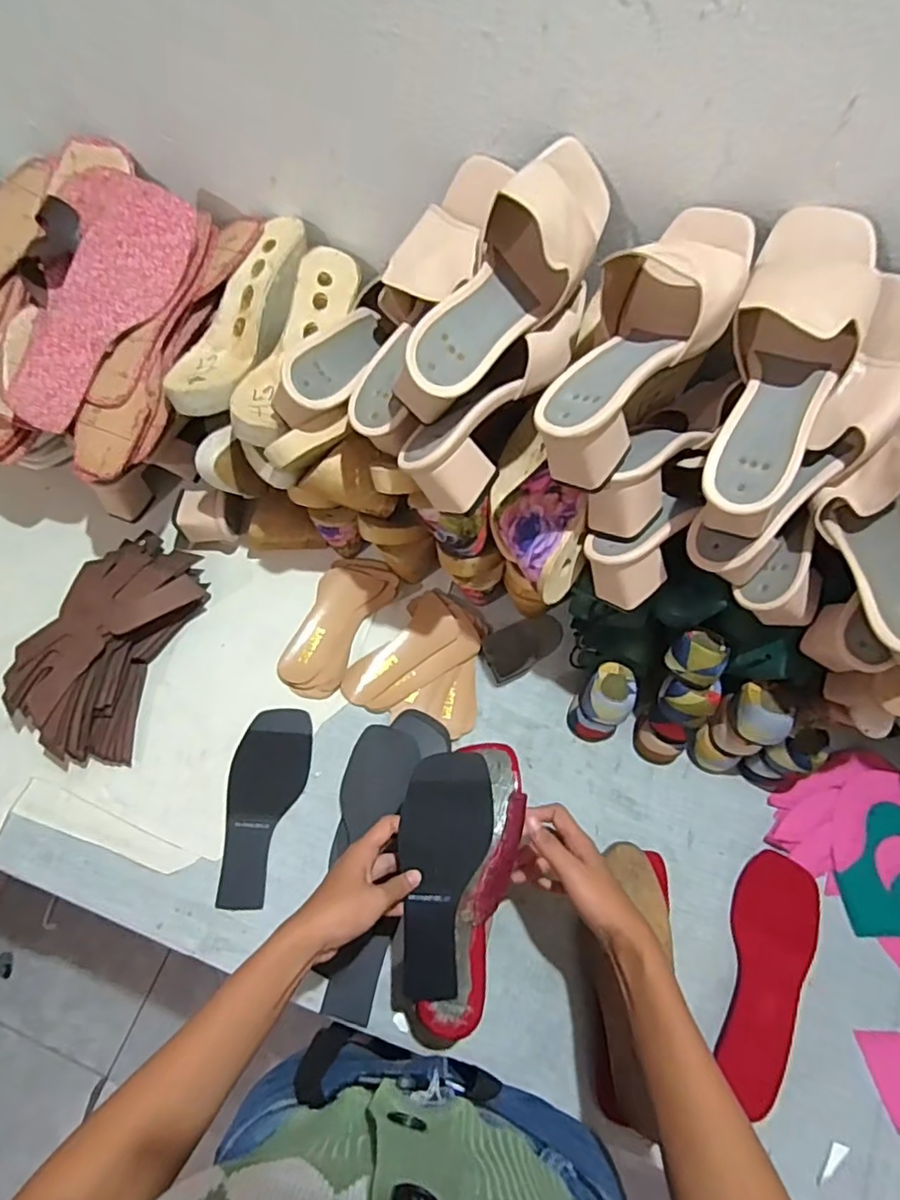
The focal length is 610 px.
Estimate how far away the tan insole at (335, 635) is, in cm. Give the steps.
Edges: (374, 561), (293, 692)
True size: about 17.9 cm
Size in pixels = sqrt((374 - 293)^2 + (692 - 561)^2) = 154 px
Distance = focal length * true size / size in pixels = 610 * 17.9 / 154 = 70.9 cm
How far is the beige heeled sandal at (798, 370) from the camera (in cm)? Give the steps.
Edges: (846, 209), (717, 528)
True size: about 25.4 cm
Size in pixels = sqrt((846 - 717)^2 + (528 - 209)^2) = 344 px
Distance = focal length * true size / size in pixels = 610 * 25.4 / 344 = 45.0 cm
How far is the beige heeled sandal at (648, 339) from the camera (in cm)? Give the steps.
Edges: (707, 207), (568, 485)
True size: about 23.2 cm
Size in pixels = sqrt((707 - 568)^2 + (485 - 207)^2) = 311 px
Distance = focal length * true size / size in pixels = 610 * 23.2 / 311 = 45.5 cm
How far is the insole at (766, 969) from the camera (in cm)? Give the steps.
Edges: (782, 854), (752, 1123)
True size: about 25.9 cm
Size in pixels = sqrt((782 - 752)^2 + (1123 - 854)^2) = 271 px
Distance = focal length * true size / size in pixels = 610 * 25.9 / 271 = 58.3 cm
